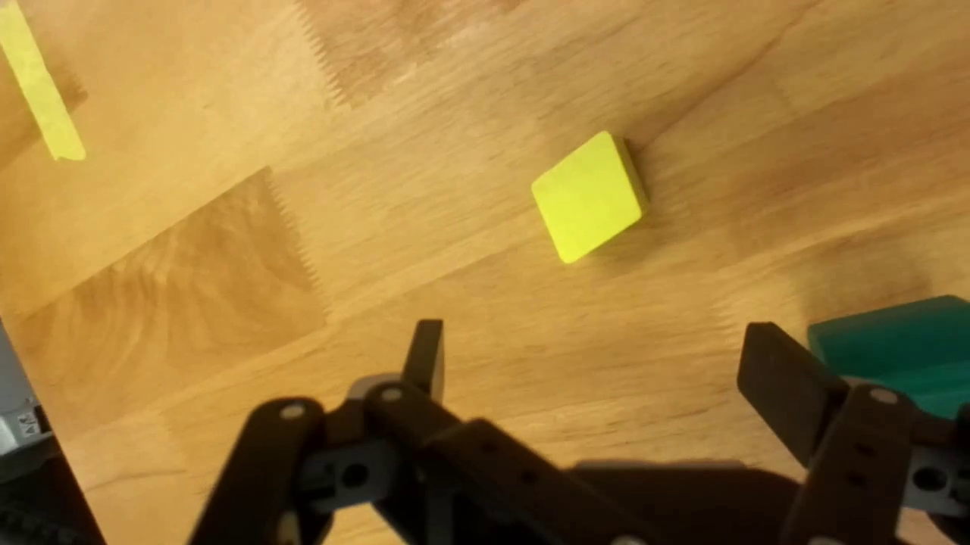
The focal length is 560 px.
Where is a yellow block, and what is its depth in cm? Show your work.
Pixel: (587, 191)
Endpoints: (564, 158), (615, 235)
Span in pixels = √((615 − 564)² + (235 − 158)²) = 92 px
Physical span ≈ 2.8 cm
Distance = focal length × physical span / span in pixels = 560 × 2.8 / 92 = 17.0 cm
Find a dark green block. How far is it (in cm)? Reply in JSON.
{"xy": [897, 347], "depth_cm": 15.2}
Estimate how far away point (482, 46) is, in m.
0.207
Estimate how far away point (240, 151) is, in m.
0.255
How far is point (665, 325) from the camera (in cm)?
20.2
